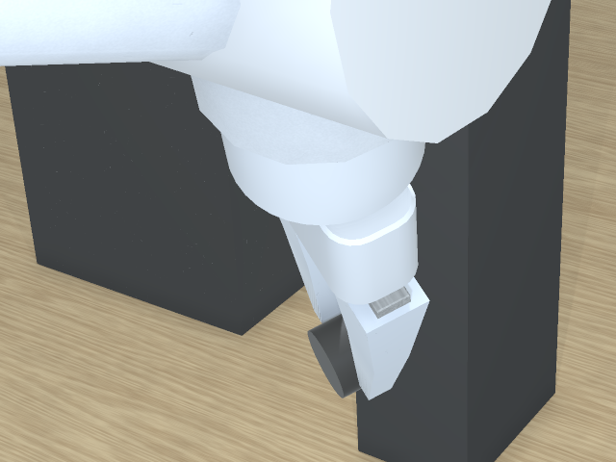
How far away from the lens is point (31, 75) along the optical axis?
2.47m

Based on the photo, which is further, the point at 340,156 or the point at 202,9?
the point at 340,156

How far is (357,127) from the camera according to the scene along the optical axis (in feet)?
1.28

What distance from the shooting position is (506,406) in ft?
6.97

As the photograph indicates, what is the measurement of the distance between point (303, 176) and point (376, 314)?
0.09 metres

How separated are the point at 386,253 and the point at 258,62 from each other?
0.485 feet

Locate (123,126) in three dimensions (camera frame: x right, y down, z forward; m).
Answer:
(-0.297, -0.168, 2.397)

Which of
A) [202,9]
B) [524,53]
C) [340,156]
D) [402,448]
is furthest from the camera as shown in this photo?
[402,448]

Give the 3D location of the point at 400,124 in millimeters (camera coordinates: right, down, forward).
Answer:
(24, -28, 389)

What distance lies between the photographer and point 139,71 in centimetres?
232.0

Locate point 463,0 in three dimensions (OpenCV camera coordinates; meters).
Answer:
(0.041, -0.061, 0.395)

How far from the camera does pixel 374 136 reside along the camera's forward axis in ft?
1.50

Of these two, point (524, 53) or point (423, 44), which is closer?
point (423, 44)

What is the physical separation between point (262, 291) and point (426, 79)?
2087mm

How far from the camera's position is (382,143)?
18.19 inches

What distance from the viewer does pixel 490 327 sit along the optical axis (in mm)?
2007

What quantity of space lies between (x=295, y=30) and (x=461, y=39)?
56 mm

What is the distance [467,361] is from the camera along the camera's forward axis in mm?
1972

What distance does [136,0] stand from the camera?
0.35 metres

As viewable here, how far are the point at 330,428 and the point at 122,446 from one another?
311 millimetres

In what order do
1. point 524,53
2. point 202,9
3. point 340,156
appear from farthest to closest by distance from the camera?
point 340,156
point 524,53
point 202,9

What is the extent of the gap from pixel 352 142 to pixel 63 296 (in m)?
2.19
